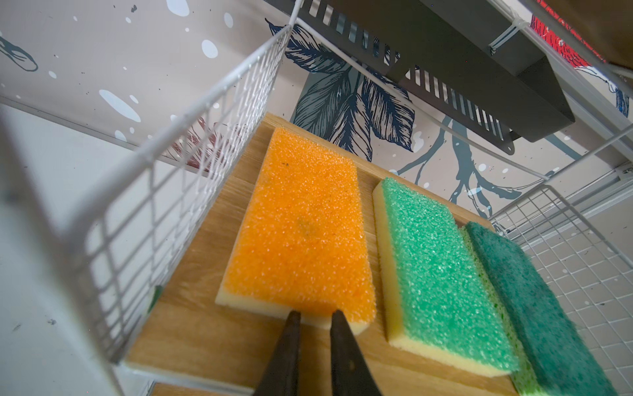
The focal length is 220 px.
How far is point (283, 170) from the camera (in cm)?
13.7
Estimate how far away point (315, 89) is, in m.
0.38
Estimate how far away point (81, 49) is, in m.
0.34
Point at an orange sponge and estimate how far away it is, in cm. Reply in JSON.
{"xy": [300, 233], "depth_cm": 11.4}
